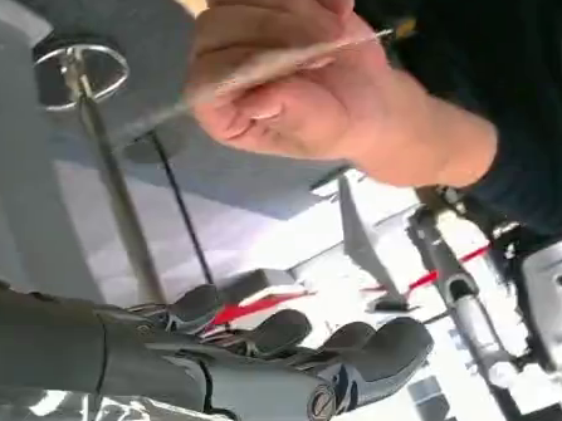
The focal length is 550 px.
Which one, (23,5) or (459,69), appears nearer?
(459,69)

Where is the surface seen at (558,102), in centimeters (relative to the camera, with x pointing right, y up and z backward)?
(36.6, 14.3, -72.4)

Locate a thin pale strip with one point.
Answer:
(286, 67)

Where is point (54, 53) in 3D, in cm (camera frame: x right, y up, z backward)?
(-66.0, 45.8, -155.7)

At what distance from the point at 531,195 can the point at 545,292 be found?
1039 millimetres

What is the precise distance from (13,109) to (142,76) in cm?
63.2

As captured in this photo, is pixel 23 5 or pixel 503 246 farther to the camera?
pixel 503 246

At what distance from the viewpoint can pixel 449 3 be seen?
0.851 metres

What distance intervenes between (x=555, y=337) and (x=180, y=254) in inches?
112.47

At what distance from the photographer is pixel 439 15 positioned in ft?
2.856

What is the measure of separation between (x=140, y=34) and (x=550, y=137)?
1312mm

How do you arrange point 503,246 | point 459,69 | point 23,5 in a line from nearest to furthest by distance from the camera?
point 459,69, point 23,5, point 503,246

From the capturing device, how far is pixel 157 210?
121.51 inches

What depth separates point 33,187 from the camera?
1.244 meters

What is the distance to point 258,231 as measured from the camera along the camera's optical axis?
4233 millimetres

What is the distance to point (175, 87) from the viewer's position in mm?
2027

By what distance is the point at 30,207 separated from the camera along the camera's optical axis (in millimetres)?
1204

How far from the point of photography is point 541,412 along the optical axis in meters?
4.039
